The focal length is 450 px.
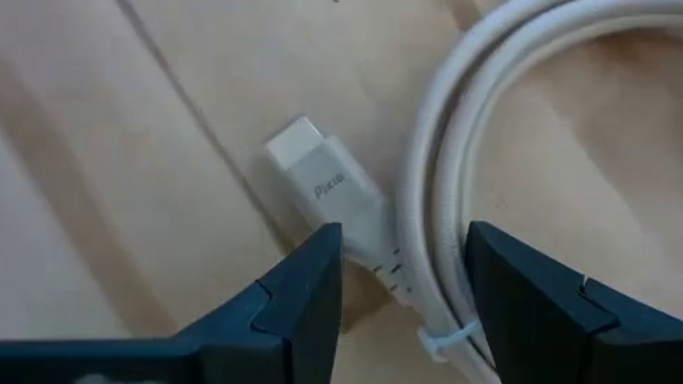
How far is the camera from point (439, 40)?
0.129m

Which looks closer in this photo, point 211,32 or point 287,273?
point 287,273

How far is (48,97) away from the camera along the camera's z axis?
126mm

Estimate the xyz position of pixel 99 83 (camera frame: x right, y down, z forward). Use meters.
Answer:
(-0.066, -0.030, 0.126)

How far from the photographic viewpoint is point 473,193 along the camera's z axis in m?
0.124

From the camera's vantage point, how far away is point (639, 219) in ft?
0.404

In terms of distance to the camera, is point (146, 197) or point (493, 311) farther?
point (146, 197)

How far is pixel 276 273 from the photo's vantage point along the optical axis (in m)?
0.079

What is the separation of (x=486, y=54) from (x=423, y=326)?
7.2 cm

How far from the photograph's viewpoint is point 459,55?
0.371ft

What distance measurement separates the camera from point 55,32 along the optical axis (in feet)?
0.420

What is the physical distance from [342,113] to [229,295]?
0.189ft

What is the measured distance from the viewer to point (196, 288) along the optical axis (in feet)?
0.396

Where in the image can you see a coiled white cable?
[583,132]

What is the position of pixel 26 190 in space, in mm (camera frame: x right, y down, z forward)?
(-82, -1, 123)

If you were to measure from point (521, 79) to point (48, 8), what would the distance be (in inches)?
5.36

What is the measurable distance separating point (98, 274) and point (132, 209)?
1.8 cm
